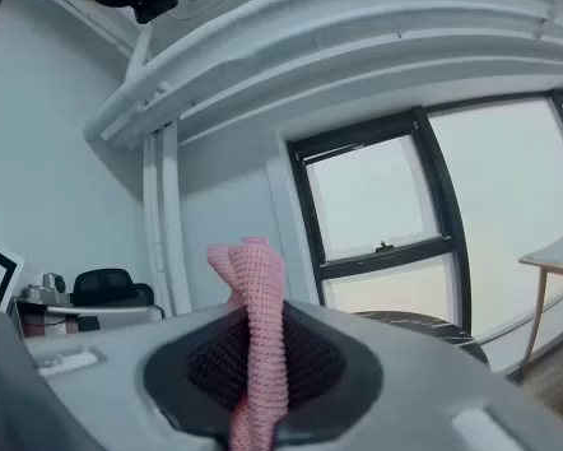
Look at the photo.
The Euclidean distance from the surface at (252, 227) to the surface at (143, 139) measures 0.977 metres.
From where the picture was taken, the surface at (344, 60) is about 0.812 metres away.
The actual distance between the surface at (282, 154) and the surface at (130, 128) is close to 0.997 metres.
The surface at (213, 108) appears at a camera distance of 1.025 metres.
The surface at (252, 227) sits 1.047 metres from the camera.
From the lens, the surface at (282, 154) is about 1.022 metres away.
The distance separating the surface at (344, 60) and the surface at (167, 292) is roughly 1.621 metres.
